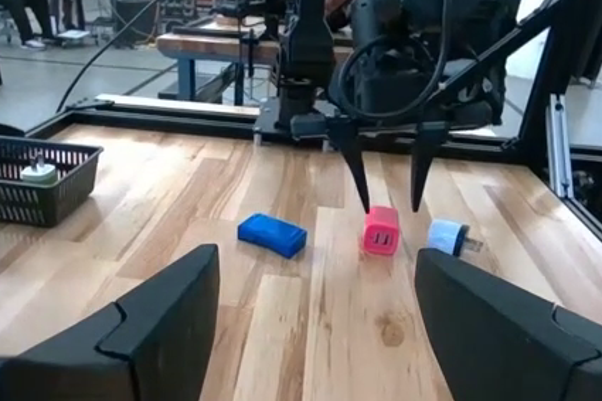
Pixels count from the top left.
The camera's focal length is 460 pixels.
Pushing the blue block seen at 265,231 over toward the pink charger block seen at 381,220: right or left, camera view? right
Sorting the pink charger block seen at 381,220 and the blue block seen at 265,231 by pixel x in descending order, which comes first, the blue block seen at 265,231 or the pink charger block seen at 381,220? the pink charger block
